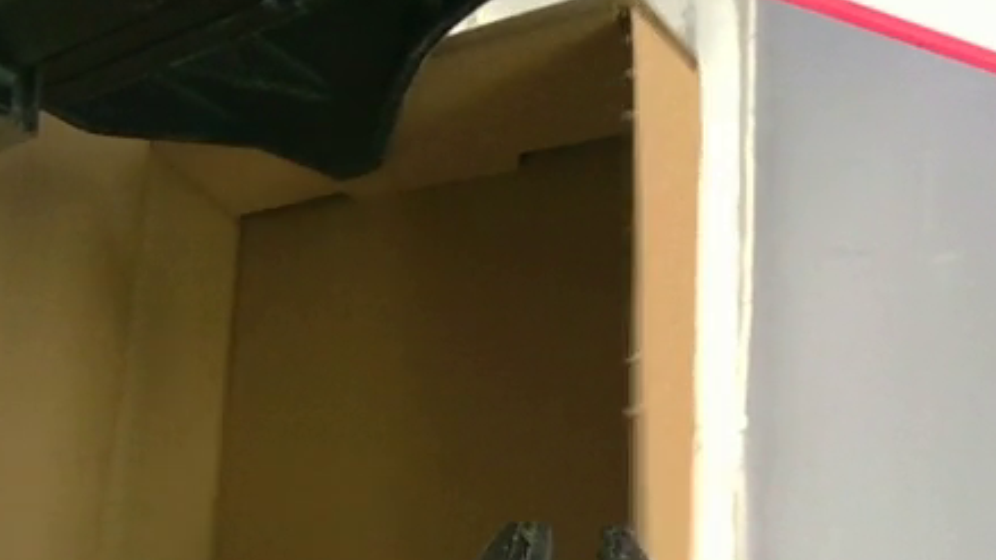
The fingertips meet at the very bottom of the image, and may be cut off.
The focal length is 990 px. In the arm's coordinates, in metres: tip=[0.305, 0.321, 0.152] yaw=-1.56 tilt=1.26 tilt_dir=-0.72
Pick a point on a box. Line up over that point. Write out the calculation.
Box: pixel (112, 406)
Spot straight below the gripper: (16, 490)
Offset right in the picture ~ 0.023 m
Offset up in the picture ~ 0.016 m
Picture right, in the arm's axes = (cos(yaw), sin(yaw)) = (cos(-1.56), sin(-1.56)) = (0.011, -1.000)
Picture up, in the arm's axes = (-sin(yaw), cos(yaw)) = (1.000, 0.011)
Move = offset right * picture right + offset up * picture up = 0.023 * (0.011, -1.000) + 0.016 * (1.000, 0.011) = (0.016, -0.023) m
Goal = tip + move = (0.305, 0.321) + (0.016, -0.023) = (0.321, 0.298) m
Distance to move = sqrt(0.016**2 + (-0.023)**2) = 0.028 m
Already lined up (within 0.02 m)? 0.028 >= 0.02, so no
